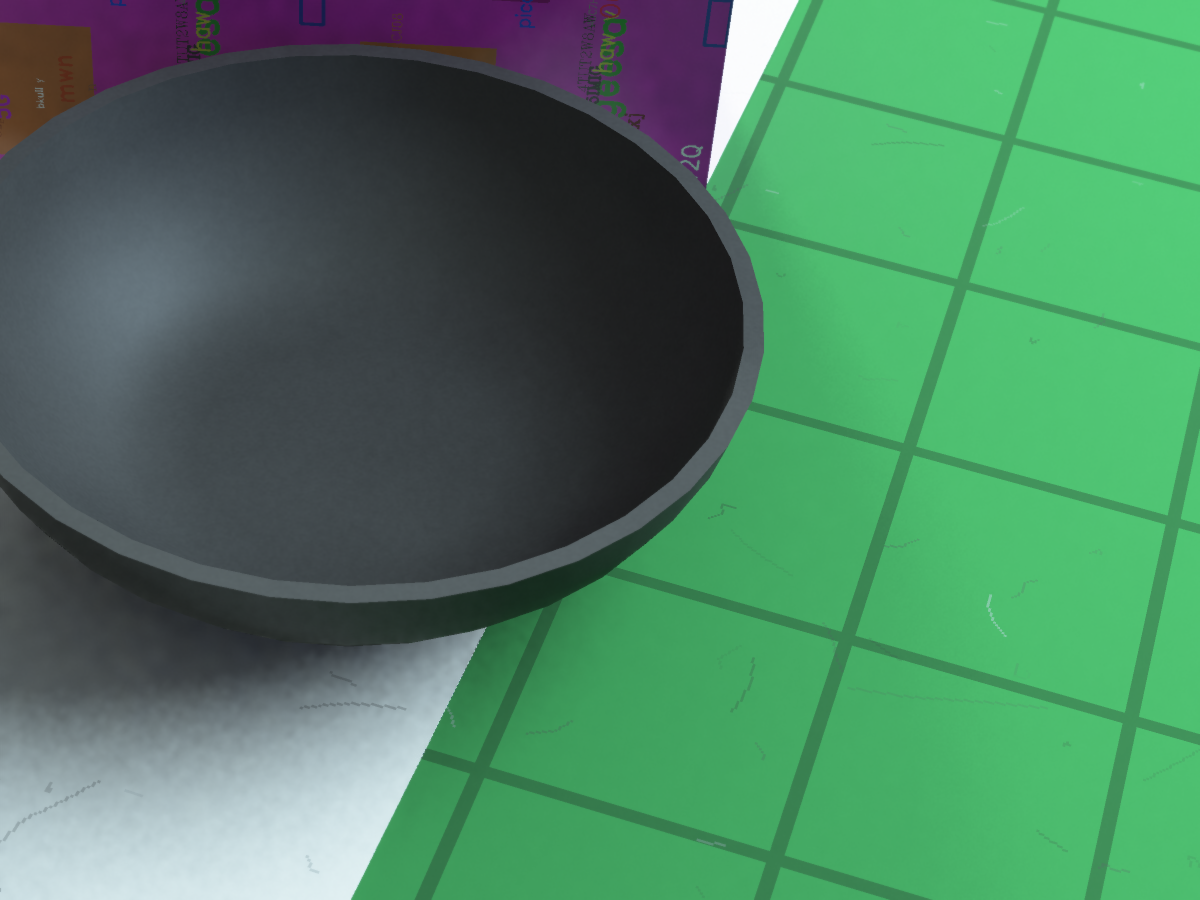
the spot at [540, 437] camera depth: 0.42 meters
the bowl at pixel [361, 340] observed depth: 0.43 meters
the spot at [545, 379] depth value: 0.43 meters
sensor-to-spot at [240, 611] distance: 0.35 meters
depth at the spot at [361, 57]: 0.43 meters
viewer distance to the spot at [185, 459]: 0.41 meters
